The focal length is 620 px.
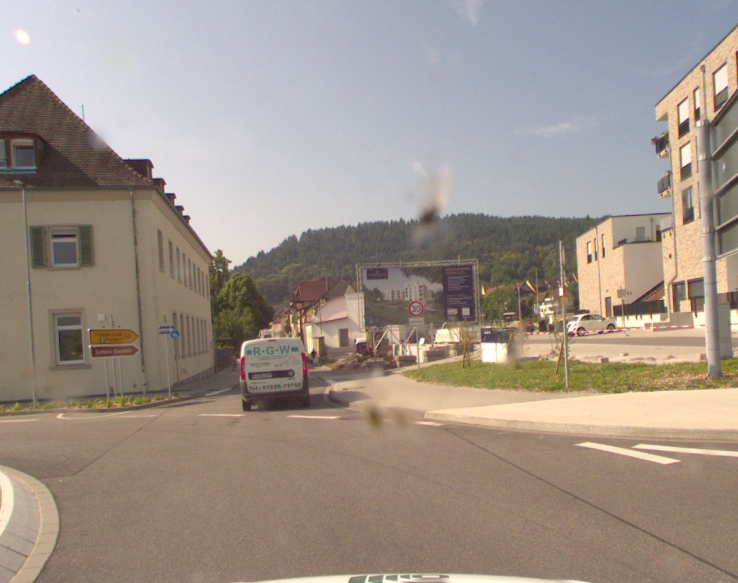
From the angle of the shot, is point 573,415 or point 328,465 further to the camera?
point 573,415

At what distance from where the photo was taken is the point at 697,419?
8.56 metres

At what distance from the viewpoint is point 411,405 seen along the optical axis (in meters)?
12.8

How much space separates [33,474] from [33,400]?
54.2ft

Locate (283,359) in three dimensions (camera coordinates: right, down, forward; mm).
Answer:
(-2116, 1696, 15544)

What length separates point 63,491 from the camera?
658 cm

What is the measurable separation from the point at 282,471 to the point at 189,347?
31.0m

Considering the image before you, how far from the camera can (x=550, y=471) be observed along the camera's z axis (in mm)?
6781

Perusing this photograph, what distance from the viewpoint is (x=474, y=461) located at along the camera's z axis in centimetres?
737

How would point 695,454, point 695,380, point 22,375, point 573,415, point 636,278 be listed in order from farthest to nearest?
point 636,278, point 22,375, point 695,380, point 573,415, point 695,454

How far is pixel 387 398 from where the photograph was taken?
14.8m

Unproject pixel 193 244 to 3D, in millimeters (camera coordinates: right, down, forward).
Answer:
(-11272, -2844, 40856)

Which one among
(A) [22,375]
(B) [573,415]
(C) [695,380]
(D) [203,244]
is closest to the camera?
(B) [573,415]

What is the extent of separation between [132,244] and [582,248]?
2349 inches

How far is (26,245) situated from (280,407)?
16.2m

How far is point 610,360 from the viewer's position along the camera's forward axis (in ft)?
58.1

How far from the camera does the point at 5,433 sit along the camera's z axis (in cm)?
1380

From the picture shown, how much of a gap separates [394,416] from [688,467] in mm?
6466

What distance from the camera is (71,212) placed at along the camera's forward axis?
2643 cm

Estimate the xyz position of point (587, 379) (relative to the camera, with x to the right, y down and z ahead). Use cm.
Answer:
(510, 204, 1424)

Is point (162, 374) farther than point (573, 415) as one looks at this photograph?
Yes

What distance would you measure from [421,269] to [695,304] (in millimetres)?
16437

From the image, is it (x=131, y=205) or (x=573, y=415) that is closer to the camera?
(x=573, y=415)
